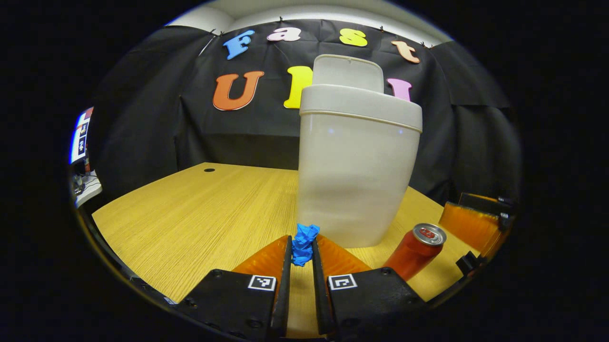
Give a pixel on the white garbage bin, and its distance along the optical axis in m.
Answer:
(357, 171), 0.191 m

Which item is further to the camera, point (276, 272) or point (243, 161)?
point (243, 161)

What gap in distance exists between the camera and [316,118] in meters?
0.175

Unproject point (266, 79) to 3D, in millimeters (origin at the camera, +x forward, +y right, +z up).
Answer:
(637, -187, 556)

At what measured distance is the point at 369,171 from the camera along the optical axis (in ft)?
0.622

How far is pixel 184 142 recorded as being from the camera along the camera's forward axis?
0.683 meters

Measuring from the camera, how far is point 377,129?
0.168 m

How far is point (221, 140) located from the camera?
69.7 cm

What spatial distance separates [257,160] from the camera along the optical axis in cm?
73.2

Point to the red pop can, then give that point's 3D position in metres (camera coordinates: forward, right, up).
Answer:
(414,251), at (0.114, 0.126, -0.100)

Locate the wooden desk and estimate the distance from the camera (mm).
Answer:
[200, 213], 280 mm

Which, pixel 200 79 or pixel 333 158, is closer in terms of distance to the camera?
pixel 333 158

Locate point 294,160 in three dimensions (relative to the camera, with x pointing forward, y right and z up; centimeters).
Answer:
(73.2, -3.7, 6.8)

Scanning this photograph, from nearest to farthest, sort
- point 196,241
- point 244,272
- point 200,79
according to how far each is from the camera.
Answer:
point 244,272 < point 196,241 < point 200,79

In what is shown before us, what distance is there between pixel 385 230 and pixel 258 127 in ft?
2.293

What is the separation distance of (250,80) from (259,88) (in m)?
0.088

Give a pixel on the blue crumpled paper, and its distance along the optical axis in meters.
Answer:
(303, 243), 0.123 meters

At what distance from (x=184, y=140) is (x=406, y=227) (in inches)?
43.06

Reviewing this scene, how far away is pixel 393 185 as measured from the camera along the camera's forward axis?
0.637 feet

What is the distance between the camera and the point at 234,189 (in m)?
0.437

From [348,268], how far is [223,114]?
85.0cm
